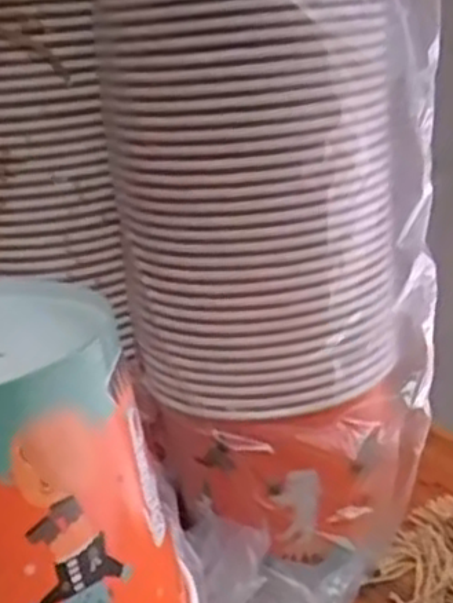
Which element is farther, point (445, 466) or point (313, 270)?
point (445, 466)

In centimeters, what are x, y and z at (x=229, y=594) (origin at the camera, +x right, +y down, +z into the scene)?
(0.2, 16.2, 50.5)

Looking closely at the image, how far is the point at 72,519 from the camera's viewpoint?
1.022 feet

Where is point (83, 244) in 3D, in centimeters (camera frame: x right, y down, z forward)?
(-9.3, -3.7, 60.3)

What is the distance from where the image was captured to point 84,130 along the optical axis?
0.581 meters

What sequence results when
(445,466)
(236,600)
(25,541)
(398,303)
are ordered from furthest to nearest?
(445,466) > (398,303) > (236,600) > (25,541)

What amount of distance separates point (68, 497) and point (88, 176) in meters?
0.319

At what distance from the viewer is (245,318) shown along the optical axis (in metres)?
0.537

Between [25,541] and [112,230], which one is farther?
[112,230]

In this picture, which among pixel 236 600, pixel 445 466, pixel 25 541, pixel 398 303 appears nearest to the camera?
pixel 25 541

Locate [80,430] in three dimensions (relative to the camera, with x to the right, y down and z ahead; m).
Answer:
(-0.050, 0.044, 0.316)

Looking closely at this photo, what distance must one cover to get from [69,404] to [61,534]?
0.044 metres

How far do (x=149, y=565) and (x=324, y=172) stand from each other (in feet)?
0.815

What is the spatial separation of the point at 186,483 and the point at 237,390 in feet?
0.344

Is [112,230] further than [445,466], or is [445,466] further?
[445,466]

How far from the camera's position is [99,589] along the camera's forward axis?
32.1cm

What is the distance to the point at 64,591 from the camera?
0.311 meters

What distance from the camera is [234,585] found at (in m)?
0.507

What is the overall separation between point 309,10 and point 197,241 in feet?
0.458

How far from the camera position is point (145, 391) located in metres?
0.599

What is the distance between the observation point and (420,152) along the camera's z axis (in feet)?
1.779

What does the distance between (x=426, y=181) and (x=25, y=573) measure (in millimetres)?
350

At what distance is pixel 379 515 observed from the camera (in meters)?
0.578
